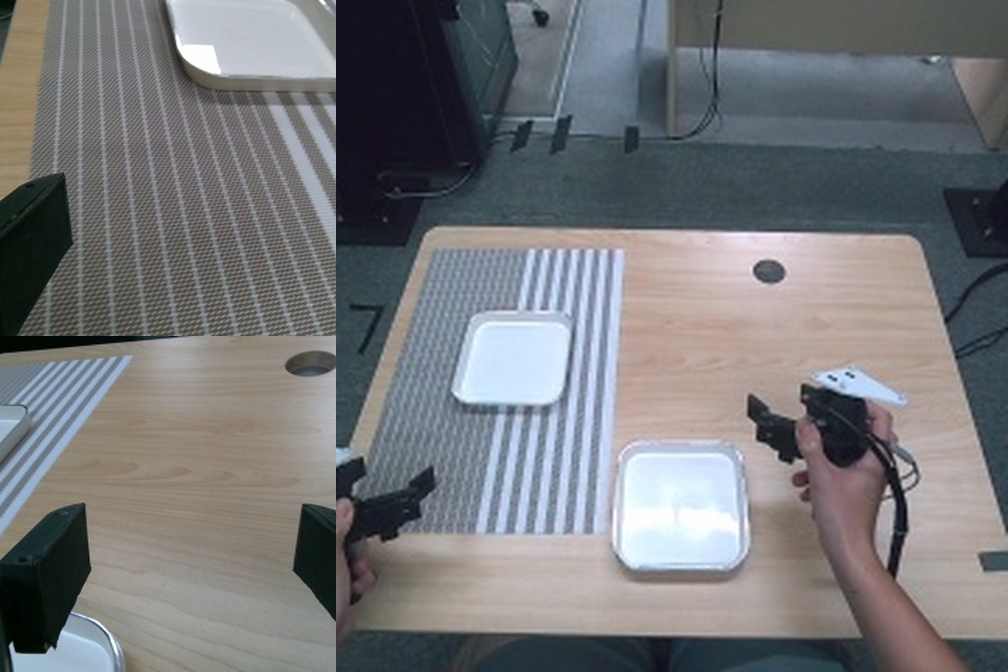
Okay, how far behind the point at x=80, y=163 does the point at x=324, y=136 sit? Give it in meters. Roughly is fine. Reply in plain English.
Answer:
0.03m behind.
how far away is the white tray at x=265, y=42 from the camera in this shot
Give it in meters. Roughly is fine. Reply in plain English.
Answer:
0.25m or so.
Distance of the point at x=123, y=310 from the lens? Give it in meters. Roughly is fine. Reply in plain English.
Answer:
0.13m.
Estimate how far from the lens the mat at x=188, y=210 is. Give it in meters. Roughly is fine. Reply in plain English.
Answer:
Around 0.16m.
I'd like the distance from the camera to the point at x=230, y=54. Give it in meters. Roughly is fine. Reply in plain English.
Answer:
0.24m from the camera.
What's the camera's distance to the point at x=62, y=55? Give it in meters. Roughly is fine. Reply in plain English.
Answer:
The depth is 0.21m.
